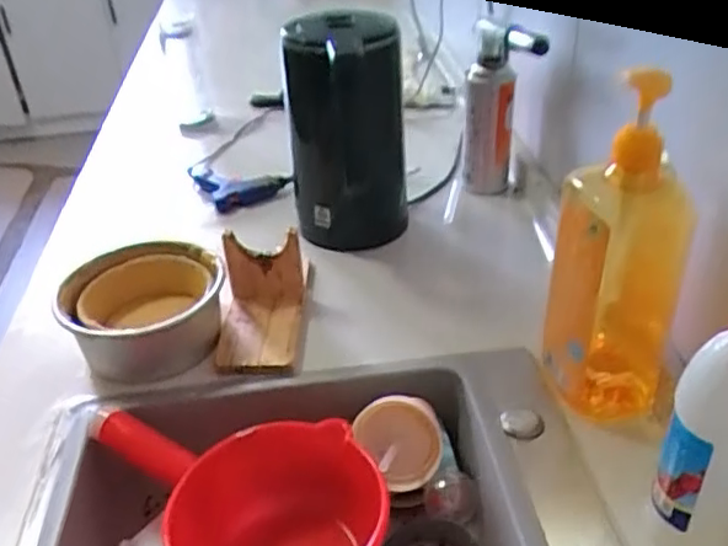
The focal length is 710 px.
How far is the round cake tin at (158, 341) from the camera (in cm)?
73.4
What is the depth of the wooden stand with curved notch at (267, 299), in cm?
72.5
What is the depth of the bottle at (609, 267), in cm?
57.2
